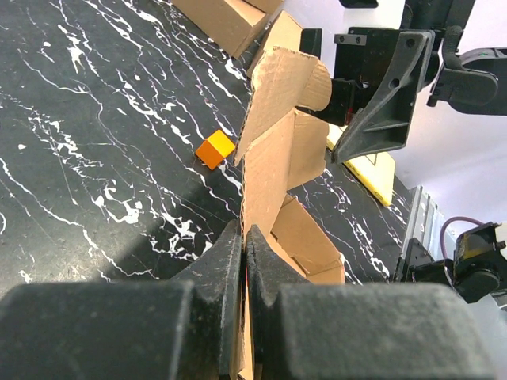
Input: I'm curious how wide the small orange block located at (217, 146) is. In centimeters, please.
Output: Maybe 2.8 cm.
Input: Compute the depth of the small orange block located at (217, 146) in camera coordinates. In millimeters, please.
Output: 343 mm.
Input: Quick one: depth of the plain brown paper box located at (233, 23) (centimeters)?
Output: About 45.9 cm from the camera.
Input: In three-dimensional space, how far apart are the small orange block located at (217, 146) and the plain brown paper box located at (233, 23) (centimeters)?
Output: Close to 23.3 cm.
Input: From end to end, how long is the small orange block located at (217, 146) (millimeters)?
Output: It measures roughly 40 mm.
